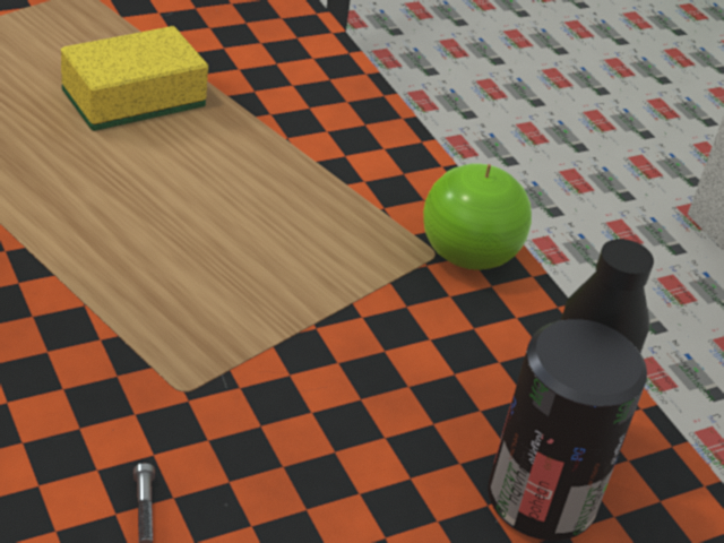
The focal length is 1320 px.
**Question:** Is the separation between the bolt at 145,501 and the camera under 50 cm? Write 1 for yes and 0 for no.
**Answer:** 0

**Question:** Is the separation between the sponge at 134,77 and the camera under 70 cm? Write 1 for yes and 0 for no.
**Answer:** 0

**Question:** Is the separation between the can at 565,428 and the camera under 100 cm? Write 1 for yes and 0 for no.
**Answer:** 1

